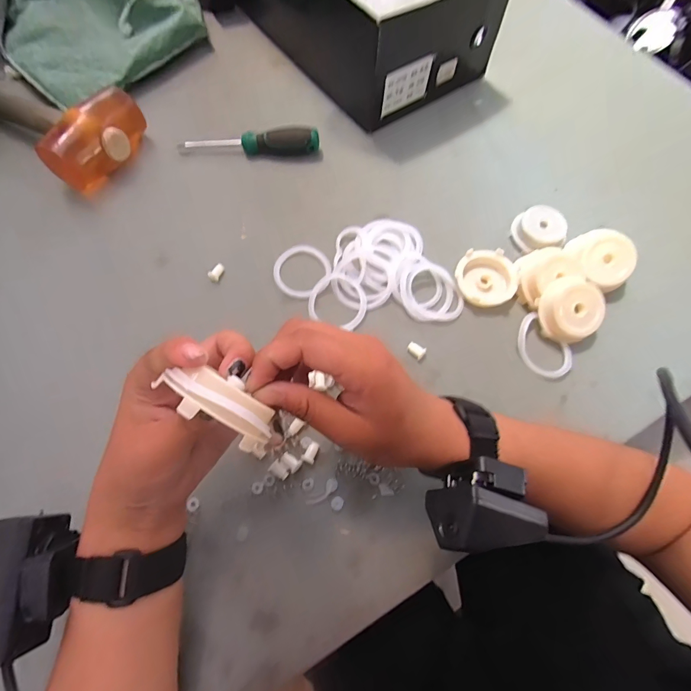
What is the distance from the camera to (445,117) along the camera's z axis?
0.46 meters

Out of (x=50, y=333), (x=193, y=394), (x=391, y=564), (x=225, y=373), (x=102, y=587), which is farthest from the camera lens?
(x=50, y=333)

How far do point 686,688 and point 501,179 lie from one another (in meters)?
0.49

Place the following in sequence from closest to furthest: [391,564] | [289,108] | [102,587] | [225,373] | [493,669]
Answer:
[225,373]
[102,587]
[391,564]
[493,669]
[289,108]

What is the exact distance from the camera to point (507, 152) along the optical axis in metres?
0.44

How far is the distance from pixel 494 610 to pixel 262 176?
54.3 cm

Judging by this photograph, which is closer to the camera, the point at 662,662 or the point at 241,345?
the point at 241,345

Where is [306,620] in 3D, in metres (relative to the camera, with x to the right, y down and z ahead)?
(-0.028, 0.196, 0.268)

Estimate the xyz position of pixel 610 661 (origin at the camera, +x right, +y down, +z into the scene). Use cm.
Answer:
(24.0, 28.6, 34.1)

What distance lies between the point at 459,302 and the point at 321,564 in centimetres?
25.9

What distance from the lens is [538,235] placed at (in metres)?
0.38

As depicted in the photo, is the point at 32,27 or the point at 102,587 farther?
the point at 32,27

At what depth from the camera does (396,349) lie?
349 millimetres

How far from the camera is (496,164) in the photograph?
432 mm

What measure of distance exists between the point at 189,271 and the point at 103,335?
9.8 cm

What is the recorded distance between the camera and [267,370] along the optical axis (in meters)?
0.19

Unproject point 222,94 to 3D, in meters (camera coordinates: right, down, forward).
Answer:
(-0.153, -0.311, 0.466)

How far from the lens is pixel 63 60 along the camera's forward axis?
46.4cm

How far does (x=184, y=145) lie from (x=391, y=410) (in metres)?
0.41

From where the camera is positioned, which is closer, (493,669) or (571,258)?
(571,258)

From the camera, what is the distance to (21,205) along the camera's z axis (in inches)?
15.50

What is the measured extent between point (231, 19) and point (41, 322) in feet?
1.62

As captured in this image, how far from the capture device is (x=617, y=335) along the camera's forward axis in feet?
1.74
